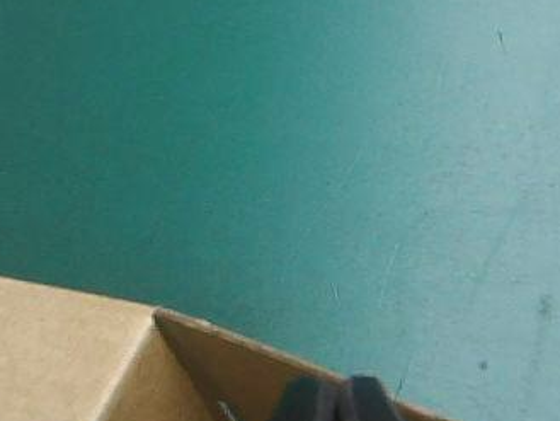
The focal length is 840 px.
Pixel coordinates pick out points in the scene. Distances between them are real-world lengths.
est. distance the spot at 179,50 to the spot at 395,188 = 15.6 cm.
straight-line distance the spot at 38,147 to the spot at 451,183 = 23.0 cm.
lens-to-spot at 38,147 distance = 47.8 cm.
